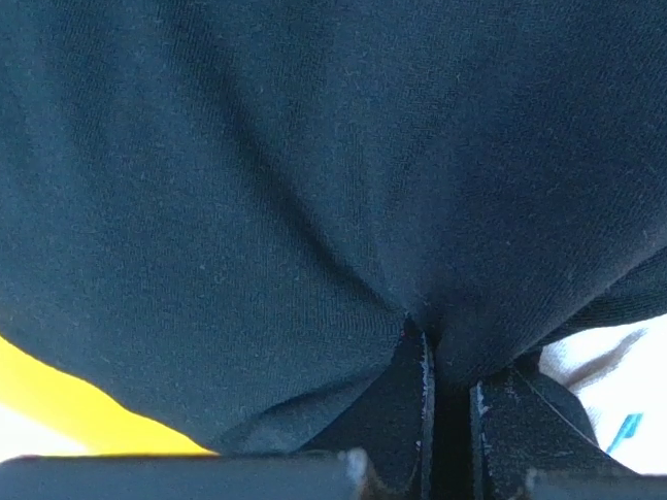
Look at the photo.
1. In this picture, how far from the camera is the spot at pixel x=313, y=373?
about 0.160 m
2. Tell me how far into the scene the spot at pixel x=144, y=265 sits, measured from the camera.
about 0.170 m
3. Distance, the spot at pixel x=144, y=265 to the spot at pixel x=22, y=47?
about 0.058 m
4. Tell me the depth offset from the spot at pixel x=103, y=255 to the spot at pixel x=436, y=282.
about -0.045 m
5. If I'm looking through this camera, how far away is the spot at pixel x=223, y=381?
about 0.170 m
